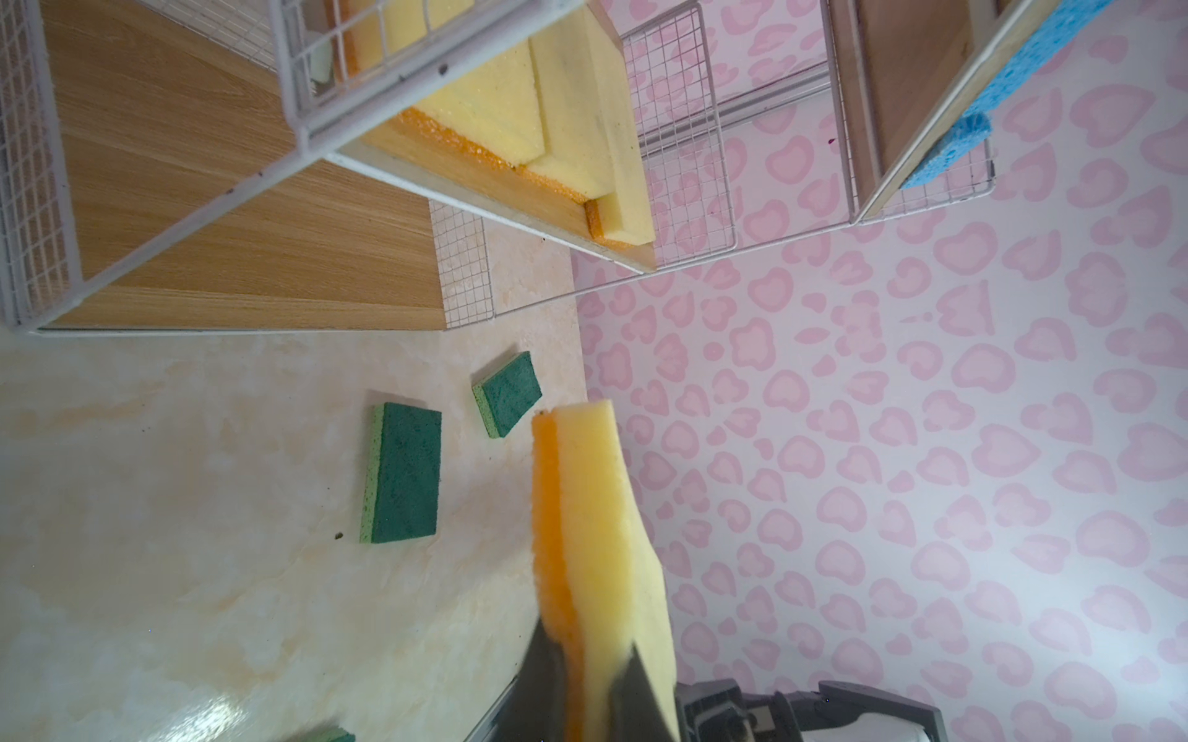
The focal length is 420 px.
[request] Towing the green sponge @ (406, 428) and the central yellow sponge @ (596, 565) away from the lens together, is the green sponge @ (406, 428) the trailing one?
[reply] no
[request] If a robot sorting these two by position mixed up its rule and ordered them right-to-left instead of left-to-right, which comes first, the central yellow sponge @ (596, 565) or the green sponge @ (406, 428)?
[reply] the central yellow sponge
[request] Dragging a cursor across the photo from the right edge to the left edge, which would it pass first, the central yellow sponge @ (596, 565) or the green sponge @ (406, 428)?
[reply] the central yellow sponge
